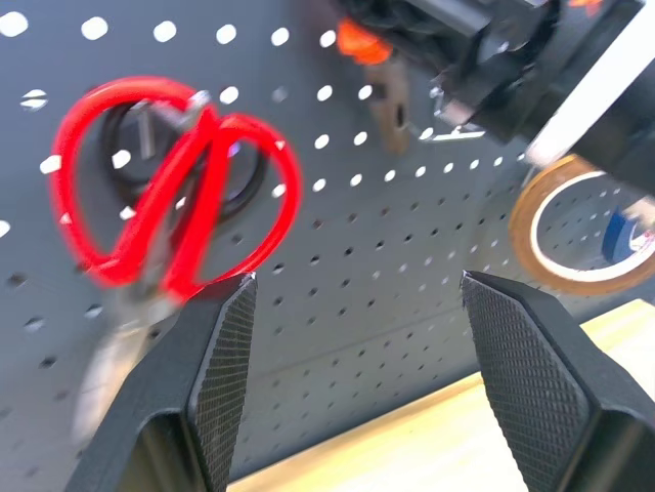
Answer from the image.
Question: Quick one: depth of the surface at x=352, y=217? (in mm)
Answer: around 229 mm

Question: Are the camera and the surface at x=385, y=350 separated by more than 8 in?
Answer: yes

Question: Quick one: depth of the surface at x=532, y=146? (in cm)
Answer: around 12.0 cm

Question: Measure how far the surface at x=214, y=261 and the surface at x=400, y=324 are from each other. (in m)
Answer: around 0.162 m

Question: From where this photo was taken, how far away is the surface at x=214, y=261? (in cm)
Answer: around 19.7 cm

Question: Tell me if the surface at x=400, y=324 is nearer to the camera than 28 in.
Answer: yes

